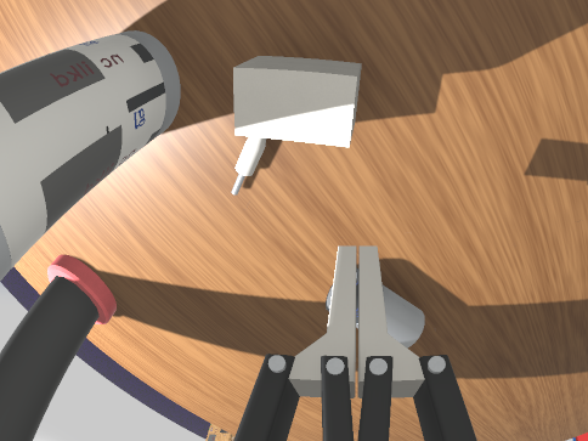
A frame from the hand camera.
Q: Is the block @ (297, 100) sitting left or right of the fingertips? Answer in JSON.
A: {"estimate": "left"}
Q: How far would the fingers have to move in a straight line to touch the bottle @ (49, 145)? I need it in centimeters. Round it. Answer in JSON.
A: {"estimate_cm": 12}
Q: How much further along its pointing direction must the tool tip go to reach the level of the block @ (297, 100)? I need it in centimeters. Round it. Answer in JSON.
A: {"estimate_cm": 5}
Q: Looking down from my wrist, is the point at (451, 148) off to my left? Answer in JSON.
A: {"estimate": false}
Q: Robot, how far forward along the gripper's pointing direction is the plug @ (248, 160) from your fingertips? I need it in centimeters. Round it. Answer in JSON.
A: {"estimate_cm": 7}
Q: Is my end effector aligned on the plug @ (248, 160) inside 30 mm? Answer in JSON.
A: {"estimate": false}
